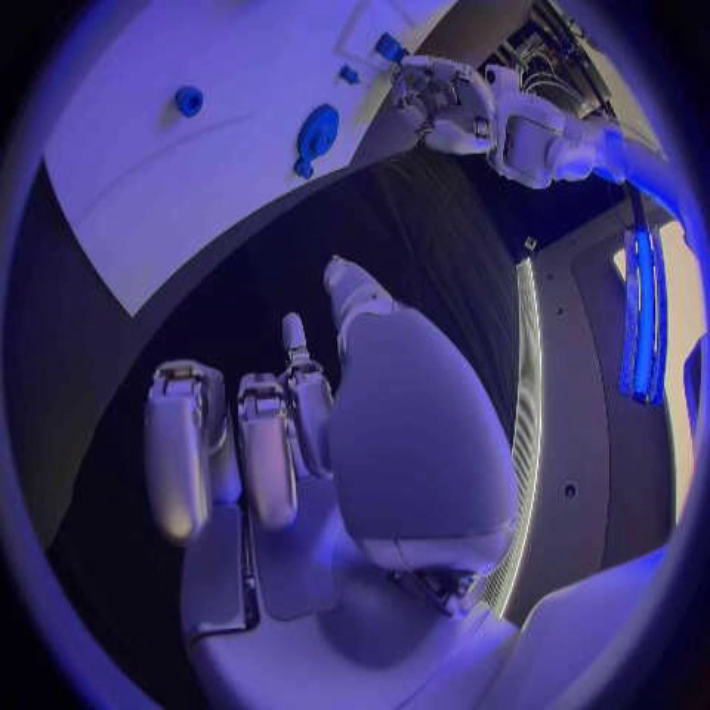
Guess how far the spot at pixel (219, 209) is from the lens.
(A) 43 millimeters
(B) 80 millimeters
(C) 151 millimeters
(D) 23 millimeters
C
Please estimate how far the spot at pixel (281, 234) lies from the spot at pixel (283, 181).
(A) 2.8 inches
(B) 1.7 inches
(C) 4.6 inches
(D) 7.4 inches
A
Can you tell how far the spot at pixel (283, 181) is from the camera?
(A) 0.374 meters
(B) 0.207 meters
B
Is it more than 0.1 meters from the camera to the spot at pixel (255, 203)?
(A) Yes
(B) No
A
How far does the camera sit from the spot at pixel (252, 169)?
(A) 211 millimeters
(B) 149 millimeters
B
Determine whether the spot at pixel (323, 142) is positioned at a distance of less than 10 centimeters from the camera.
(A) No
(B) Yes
A
